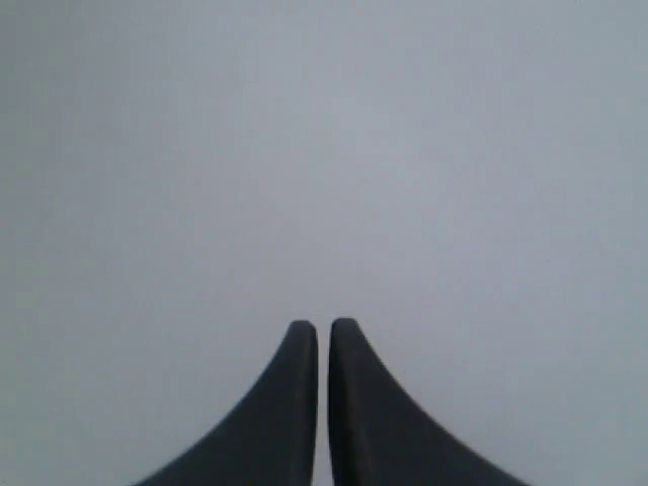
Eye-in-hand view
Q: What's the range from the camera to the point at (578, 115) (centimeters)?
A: approximately 50.2 cm
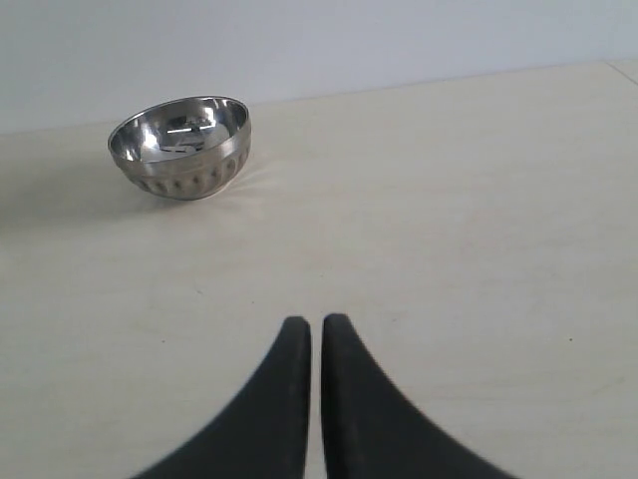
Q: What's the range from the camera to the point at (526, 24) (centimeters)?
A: approximately 61.9 cm
